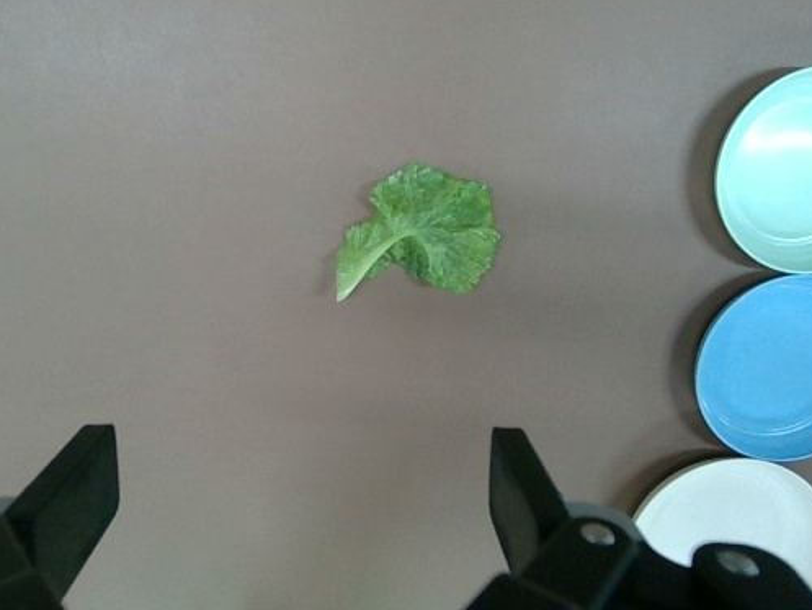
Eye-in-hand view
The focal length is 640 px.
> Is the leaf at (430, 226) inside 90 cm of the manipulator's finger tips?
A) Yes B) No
A)
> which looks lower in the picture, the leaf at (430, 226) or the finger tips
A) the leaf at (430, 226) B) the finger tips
B)
